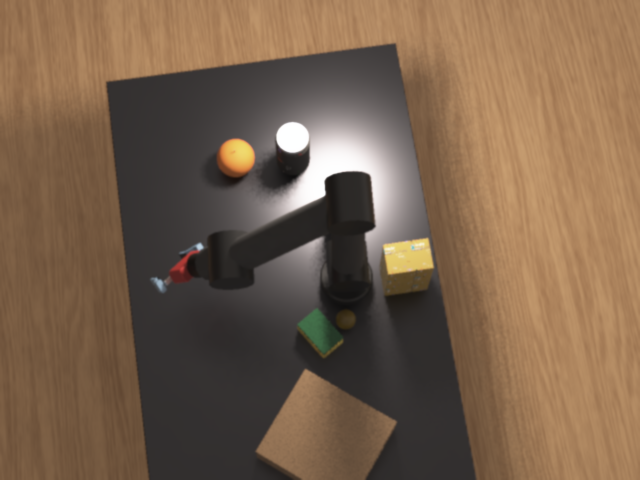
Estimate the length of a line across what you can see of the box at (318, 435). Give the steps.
True size ≈ 22.0 cm
Opposite edges: (279, 412), (372, 466)
Apparent size = √((372 − 279)² + (466 − 412)²) = 108 px
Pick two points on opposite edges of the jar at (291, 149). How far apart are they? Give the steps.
True size ≈ 7.2 cm
Opposite edges: (276, 149), (309, 149)
Apparent size = 309 − 276 = 33 px
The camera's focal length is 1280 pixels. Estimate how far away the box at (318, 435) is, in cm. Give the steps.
Distance from the camera = focal length × true size / apparent size = 1280 × 22.0 / 108 = 260.7 cm
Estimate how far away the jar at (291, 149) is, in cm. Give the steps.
Distance from the camera = focal length × true size / apparent size = 1280 × 7.2 / 33 = 279.3 cm
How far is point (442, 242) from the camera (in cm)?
353.7
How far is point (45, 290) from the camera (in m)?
3.489
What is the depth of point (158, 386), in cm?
276.1
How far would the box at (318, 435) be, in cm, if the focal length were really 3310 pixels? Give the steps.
Distance from the camera = focal length × true size / apparent size = 3310 × 22.0 / 108 = 674.3 cm
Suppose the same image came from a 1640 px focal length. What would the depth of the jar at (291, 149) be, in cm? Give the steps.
Distance from the camera = focal length × true size / apparent size = 1640 × 7.2 / 33 = 357.8 cm
